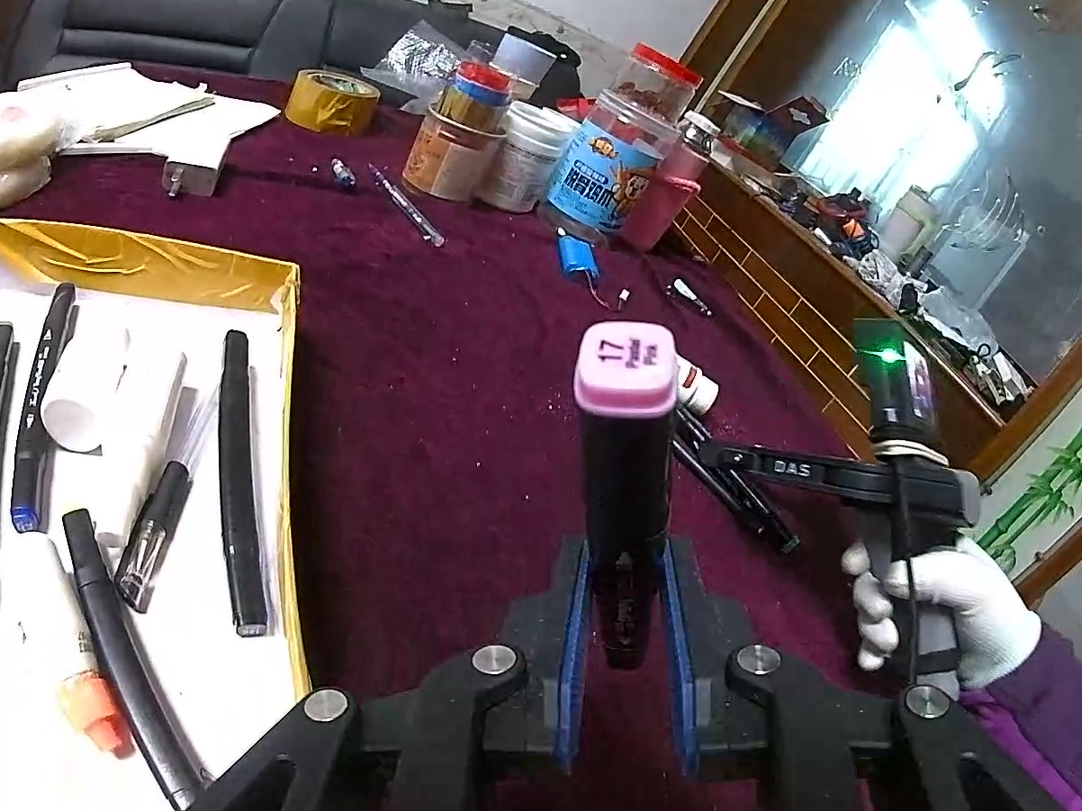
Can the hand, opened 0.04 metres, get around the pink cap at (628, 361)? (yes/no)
Yes.
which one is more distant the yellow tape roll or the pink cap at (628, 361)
The yellow tape roll.
